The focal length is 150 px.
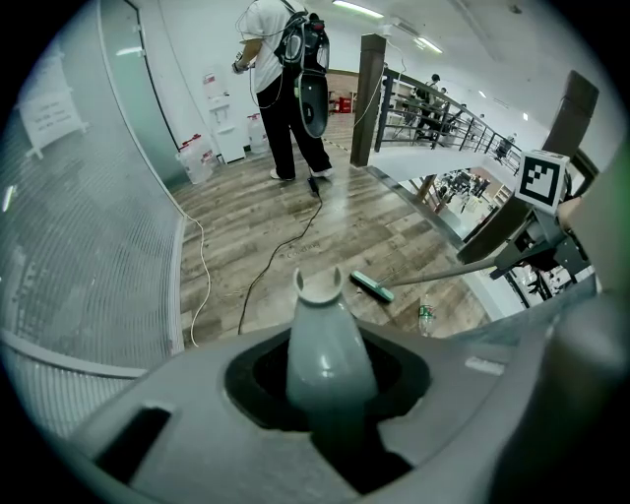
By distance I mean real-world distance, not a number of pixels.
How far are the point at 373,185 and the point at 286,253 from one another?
1.01 meters

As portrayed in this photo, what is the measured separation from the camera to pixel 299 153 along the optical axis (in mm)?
1723

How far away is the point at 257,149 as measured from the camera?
1761 millimetres

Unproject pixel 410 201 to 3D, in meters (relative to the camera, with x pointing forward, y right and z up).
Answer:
(1.155, 0.813, 0.430)

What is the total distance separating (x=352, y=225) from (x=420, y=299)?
0.62m

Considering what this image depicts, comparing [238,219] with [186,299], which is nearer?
[186,299]

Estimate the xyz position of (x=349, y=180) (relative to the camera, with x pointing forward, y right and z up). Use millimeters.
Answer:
(1317, 296, 657)

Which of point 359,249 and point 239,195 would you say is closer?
point 359,249

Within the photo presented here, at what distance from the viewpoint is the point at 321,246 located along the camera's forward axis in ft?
2.97

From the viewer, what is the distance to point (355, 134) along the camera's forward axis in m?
1.24

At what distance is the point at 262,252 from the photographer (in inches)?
35.02

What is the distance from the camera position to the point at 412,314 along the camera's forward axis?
660mm

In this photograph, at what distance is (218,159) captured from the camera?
5.591 ft

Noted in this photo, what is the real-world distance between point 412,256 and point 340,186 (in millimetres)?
836

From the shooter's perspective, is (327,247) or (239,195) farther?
(239,195)

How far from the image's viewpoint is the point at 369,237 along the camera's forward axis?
93.5cm

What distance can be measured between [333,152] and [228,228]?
5.184 feet
